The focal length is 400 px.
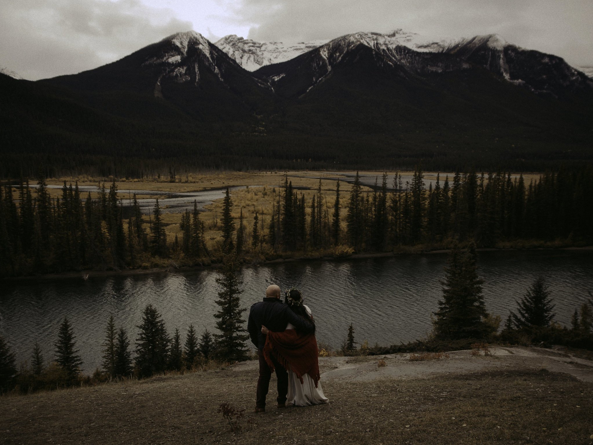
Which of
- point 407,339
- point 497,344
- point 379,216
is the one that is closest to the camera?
point 497,344

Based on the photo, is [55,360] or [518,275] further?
[518,275]

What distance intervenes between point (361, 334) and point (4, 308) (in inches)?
1402

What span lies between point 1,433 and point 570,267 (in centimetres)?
6369

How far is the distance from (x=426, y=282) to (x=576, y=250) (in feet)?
115

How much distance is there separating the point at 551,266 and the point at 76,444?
203 feet

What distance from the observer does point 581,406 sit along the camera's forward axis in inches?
317

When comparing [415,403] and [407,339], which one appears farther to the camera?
[407,339]

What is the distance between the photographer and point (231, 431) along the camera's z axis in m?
7.84

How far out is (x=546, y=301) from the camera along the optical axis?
3757 cm

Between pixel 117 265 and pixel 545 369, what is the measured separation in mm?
50925

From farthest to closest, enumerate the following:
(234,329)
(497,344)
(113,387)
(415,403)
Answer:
1. (234,329)
2. (497,344)
3. (113,387)
4. (415,403)

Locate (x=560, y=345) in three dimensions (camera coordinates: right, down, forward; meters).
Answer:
(12.45, 5.84, 19.46)

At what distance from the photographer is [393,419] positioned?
8.08 meters

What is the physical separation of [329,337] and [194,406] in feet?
76.0

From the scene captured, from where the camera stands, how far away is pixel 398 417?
8232 millimetres

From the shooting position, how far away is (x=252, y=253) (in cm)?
5804

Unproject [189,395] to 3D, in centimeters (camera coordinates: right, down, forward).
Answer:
(-308, 496, 1126)

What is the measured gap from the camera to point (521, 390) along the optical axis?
9.98m

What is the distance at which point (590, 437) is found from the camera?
6504mm

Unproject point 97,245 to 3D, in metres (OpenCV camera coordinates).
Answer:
(-27.48, 3.17, 53.60)

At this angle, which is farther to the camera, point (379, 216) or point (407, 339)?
point (379, 216)

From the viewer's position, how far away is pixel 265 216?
75113mm
